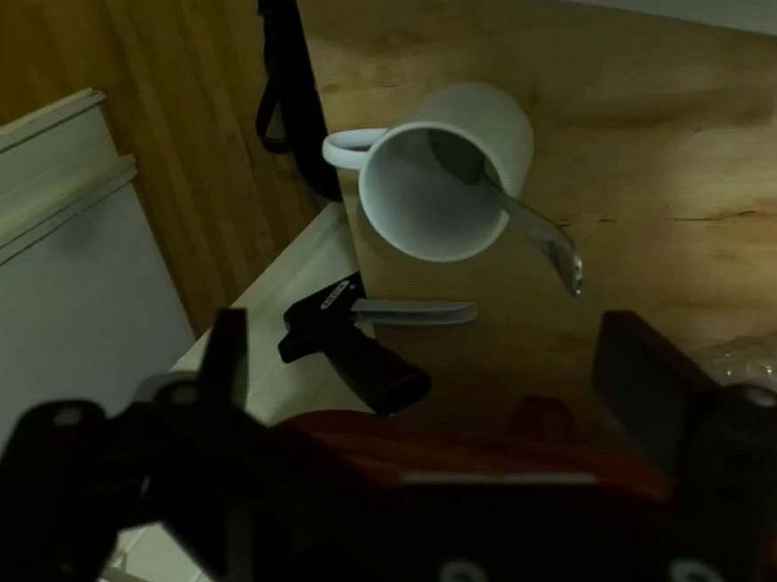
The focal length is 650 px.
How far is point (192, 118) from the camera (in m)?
1.660
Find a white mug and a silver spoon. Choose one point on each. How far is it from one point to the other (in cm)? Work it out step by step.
White mug: pixel (435, 215), depth ~ 38.2 cm
Silver spoon: pixel (458, 158), depth ~ 40.1 cm
Offset in the image plane ~ 4.1 cm
Depth offset = 40.1 - 38.2 = 1.9 cm
Distance = sqrt(offset in the image plane**2 + depth offset**2) = sqrt(4.1**2 + 1.9**2) = 4.5 cm
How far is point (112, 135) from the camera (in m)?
1.819
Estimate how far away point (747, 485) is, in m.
0.086
